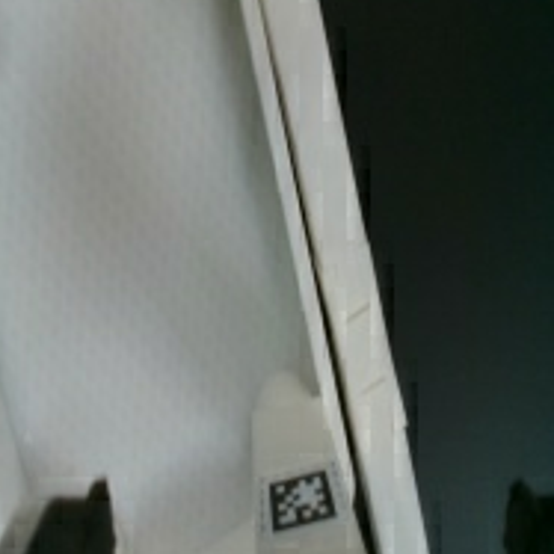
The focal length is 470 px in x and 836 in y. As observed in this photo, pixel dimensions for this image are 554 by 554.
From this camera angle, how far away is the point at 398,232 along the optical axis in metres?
0.229

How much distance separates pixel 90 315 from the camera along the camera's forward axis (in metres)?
0.221

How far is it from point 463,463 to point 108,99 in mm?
202

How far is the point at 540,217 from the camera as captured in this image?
0.764 ft

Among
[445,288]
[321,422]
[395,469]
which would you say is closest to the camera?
[321,422]

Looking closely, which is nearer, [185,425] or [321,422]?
[321,422]

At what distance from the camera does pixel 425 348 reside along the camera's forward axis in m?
0.235

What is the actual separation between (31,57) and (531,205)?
9.38 inches

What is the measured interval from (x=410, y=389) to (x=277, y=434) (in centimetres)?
8.2

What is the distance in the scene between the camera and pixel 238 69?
214 mm

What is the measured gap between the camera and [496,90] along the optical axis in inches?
8.89

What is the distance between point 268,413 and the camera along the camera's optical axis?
0.682 feet

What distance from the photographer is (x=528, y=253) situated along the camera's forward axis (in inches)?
9.22

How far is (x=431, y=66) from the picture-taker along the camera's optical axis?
0.222 m

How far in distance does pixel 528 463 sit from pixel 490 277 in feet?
0.202

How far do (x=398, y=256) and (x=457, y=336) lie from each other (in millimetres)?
39

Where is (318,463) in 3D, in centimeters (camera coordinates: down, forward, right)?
(3.8, 16.7, 1.5)

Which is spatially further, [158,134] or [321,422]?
[158,134]

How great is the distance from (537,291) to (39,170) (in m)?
0.242

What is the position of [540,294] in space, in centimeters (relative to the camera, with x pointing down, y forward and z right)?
(0.5, 23.7, 13.3)

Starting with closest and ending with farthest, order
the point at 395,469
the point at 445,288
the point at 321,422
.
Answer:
the point at 321,422
the point at 395,469
the point at 445,288

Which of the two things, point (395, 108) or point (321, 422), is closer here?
point (321, 422)

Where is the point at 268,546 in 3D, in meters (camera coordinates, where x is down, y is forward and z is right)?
(0.045, 0.138, -0.003)
